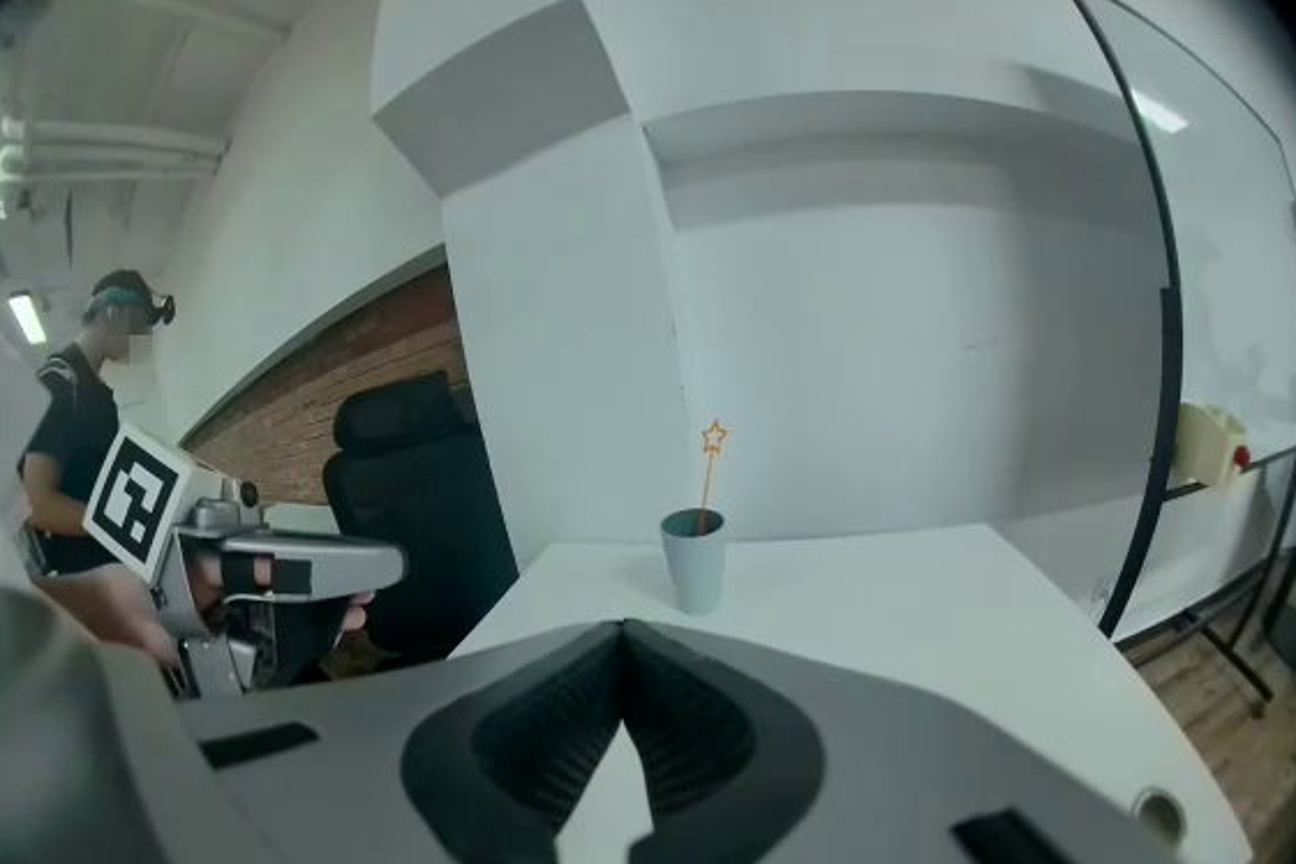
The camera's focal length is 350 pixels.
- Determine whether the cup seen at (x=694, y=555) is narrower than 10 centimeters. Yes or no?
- Yes.
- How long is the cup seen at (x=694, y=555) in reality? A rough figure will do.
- Around 13 centimeters.
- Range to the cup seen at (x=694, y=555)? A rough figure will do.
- Around 36 centimeters.
